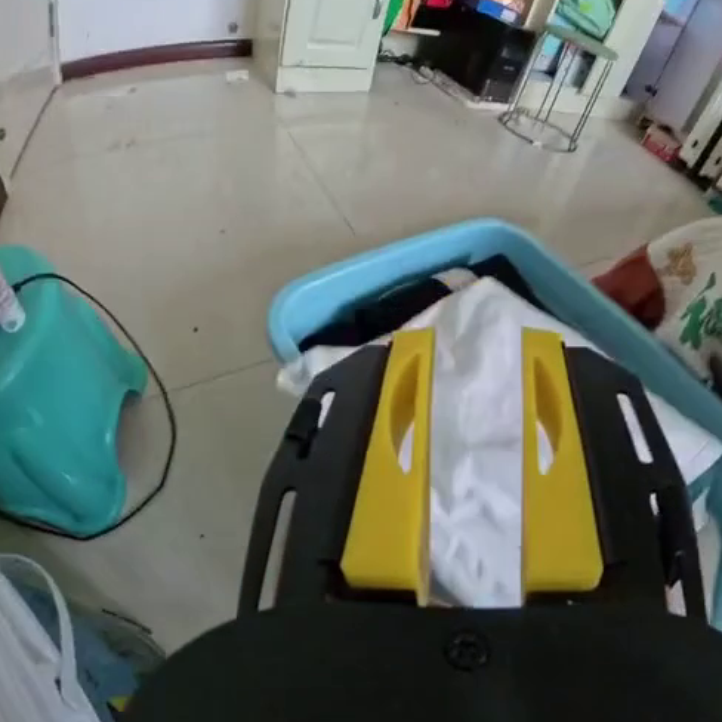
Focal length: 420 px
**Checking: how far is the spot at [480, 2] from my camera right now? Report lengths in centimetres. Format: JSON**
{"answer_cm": 229}

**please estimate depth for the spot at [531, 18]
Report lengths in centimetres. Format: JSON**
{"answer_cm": 229}

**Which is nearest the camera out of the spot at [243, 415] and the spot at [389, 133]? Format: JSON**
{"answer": "spot at [243, 415]"}

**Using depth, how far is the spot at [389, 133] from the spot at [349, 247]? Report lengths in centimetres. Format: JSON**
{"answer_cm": 110}

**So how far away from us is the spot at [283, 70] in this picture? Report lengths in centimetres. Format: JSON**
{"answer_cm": 223}

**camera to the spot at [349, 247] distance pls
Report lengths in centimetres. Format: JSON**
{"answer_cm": 153}

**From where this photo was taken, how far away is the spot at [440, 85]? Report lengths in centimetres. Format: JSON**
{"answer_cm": 290}

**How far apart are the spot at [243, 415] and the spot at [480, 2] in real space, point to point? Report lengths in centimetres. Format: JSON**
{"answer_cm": 320}

